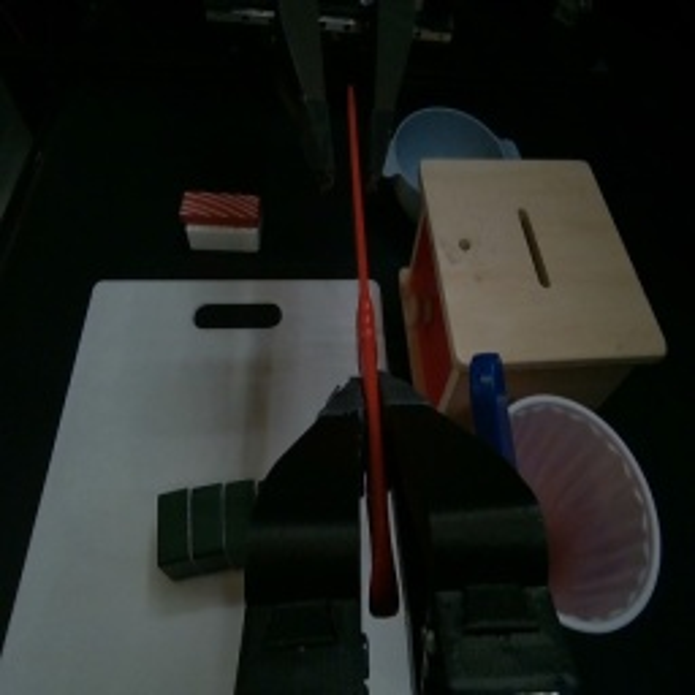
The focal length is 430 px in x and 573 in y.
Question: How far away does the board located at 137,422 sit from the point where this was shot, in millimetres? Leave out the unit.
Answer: 347

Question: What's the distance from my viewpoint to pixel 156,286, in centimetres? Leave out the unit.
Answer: 40.6

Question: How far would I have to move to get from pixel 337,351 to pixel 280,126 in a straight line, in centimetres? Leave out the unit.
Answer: 25.6

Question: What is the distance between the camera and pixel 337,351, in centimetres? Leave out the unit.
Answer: 39.3

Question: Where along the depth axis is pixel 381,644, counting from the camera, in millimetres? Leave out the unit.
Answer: 294

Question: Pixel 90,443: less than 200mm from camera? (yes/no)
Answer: No.

